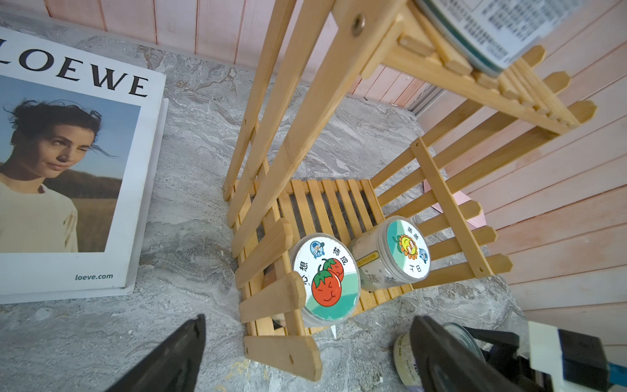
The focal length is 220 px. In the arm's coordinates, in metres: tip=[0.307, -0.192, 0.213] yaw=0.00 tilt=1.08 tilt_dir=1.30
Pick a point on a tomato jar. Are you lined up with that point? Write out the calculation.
Tomato jar: pixel (323, 260)
Spot straight below the gripper: (230, 337)
Error right in the picture ≈ 0.062 m
Error up in the picture ≈ 0.061 m
Picture right, in the arm's axes = (cos(yaw), sin(yaw)) = (cos(0.00), sin(0.00)) = (1.000, 0.000)
Picture up, in the arm's axes = (-sin(yaw), cos(yaw)) = (0.000, 1.000)
Move = error right × picture right + error up × picture up = 0.062 × (1.000, 0.000) + 0.061 × (0.000, 1.000) = (0.062, 0.061) m
New position = tip + move = (0.307, -0.192) + (0.062, 0.061) = (0.369, -0.131) m
Distance to move = √(0.062² + 0.061²) = 0.087 m
Lined up (within 0.02 m)? 0.087 ≥ 0.02, so no
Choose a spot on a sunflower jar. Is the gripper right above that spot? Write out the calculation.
Sunflower jar: pixel (390, 251)
Spot straight below the gripper: (230, 337)
Error right in the picture ≈ 0.157 m
Error up in the picture ≈ 0.084 m
Picture right, in the arm's axes = (cos(yaw), sin(yaw)) = (cos(0.00), sin(0.00)) = (1.000, 0.000)
Picture up, in the arm's axes = (-sin(yaw), cos(yaw)) = (0.000, 1.000)
Move = error right × picture right + error up × picture up = 0.157 × (1.000, 0.000) + 0.084 × (0.000, 1.000) = (0.157, 0.084) m
New position = tip + move = (0.307, -0.192) + (0.157, 0.084) = (0.464, -0.108) m
Distance to move = √(0.157² + 0.084²) = 0.178 m
Lined up (within 0.02 m)? 0.178 ≥ 0.02, so no
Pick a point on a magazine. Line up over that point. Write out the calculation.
Magazine: pixel (83, 105)
Spot straight below the gripper: (230, 337)
Error right in the picture ≈ -0.204 m
Error up in the picture ≈ 0.209 m
Picture right, in the arm's axes = (cos(yaw), sin(yaw)) = (cos(0.00), sin(0.00)) = (1.000, 0.000)
Picture up, in the arm's axes = (-sin(yaw), cos(yaw)) = (0.000, 1.000)
Move = error right × picture right + error up × picture up = -0.204 × (1.000, 0.000) + 0.209 × (0.000, 1.000) = (-0.204, 0.209) m
New position = tip + move = (0.307, -0.192) + (-0.204, 0.209) = (0.103, 0.017) m
Distance to move = √((-0.204)² + 0.209²) = 0.292 m
Lined up before the move (within 0.02 m)? 0.292 ≥ 0.02, so no
